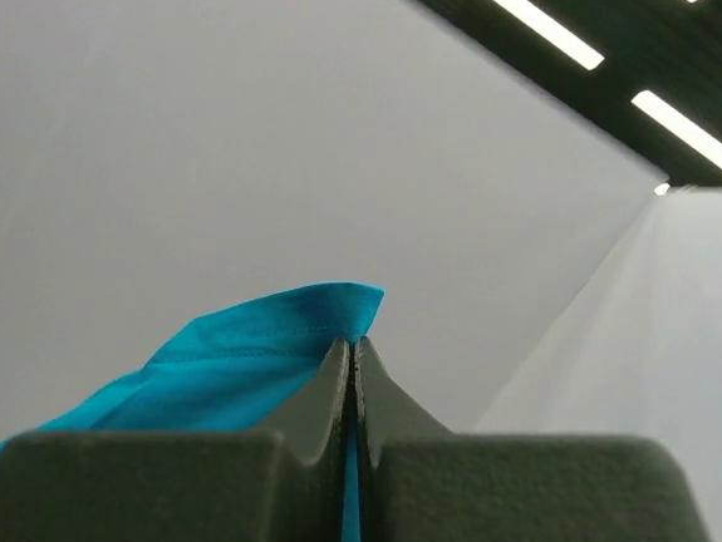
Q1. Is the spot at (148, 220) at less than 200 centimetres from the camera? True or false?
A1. true

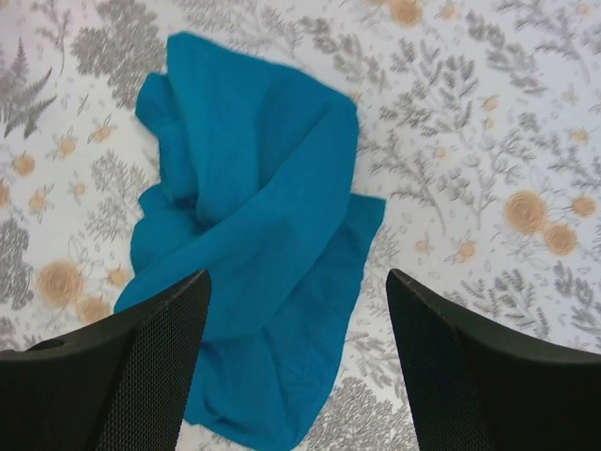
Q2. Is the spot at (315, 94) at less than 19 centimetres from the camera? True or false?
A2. false

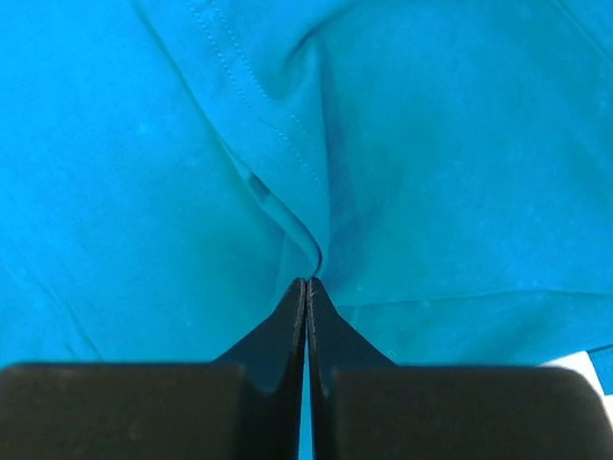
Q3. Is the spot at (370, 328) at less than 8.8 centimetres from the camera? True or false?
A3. false

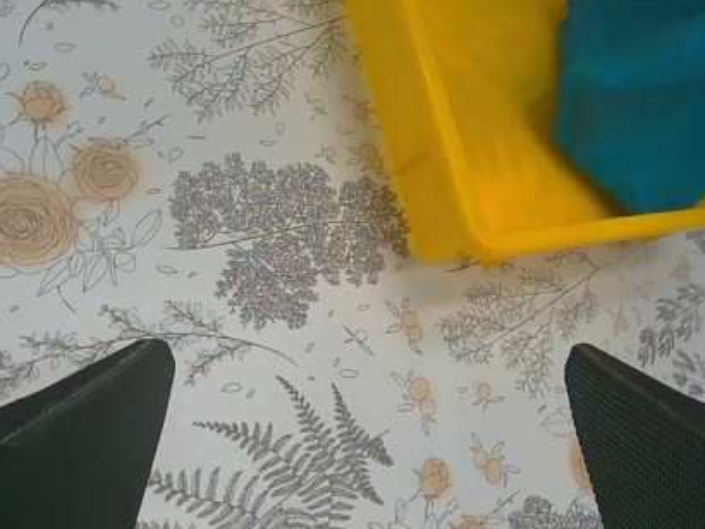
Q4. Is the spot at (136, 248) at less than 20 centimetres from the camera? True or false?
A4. false

